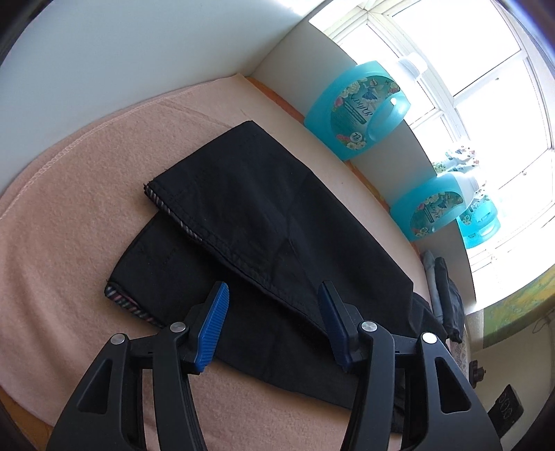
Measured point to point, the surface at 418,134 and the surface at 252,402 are 1465 mm apart.
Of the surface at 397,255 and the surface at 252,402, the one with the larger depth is the surface at 397,255.
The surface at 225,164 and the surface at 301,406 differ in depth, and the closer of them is the surface at 301,406.
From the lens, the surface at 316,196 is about 230 mm away.
